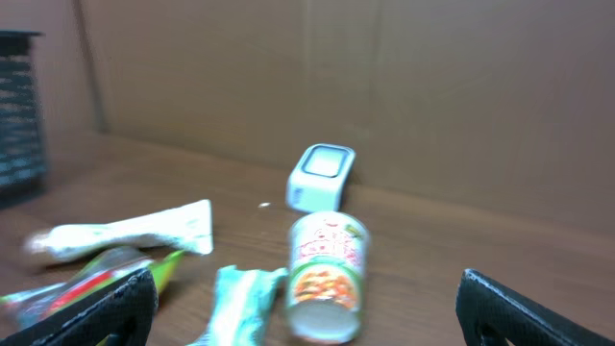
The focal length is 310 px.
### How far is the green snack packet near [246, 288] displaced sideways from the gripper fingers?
left: 2.4 in

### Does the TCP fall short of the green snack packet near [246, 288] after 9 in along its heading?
no

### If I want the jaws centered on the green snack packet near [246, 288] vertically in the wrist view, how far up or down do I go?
down: 6.7 in

